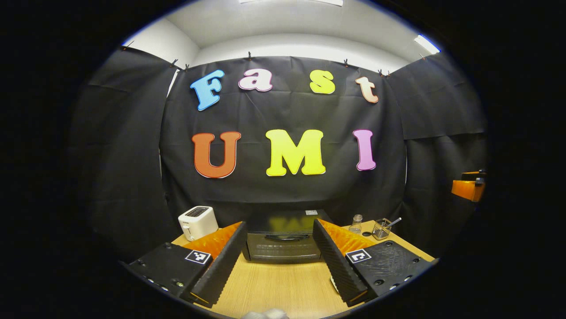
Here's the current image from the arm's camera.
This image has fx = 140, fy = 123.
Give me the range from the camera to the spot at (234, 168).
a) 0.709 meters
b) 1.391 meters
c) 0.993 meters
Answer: a)
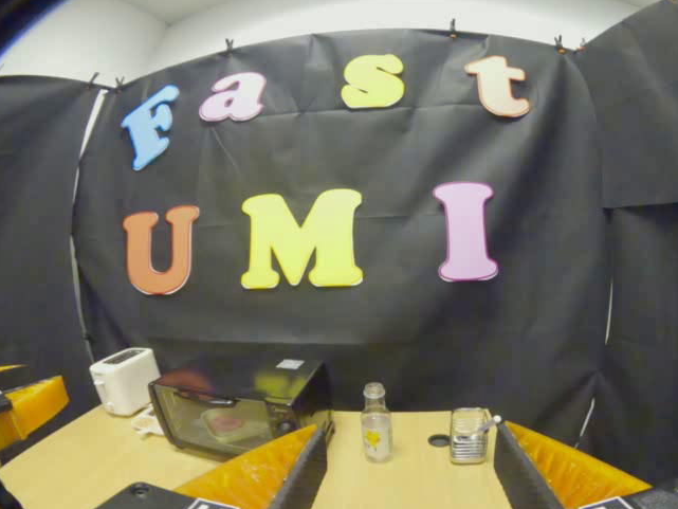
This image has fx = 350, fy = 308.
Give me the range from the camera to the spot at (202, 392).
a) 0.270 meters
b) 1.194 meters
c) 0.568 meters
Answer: c)
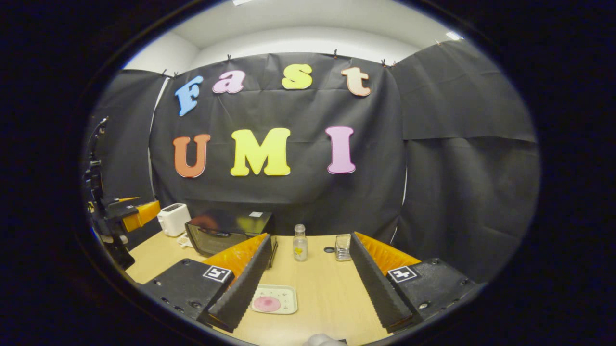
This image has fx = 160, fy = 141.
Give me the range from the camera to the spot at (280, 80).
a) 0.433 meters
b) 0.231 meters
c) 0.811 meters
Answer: c)
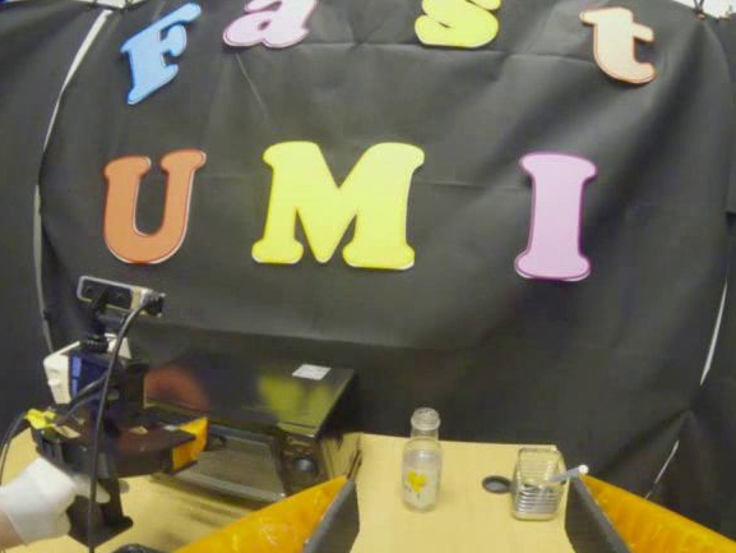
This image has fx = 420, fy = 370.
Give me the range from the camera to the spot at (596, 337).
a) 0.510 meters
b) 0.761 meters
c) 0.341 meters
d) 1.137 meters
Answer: b)
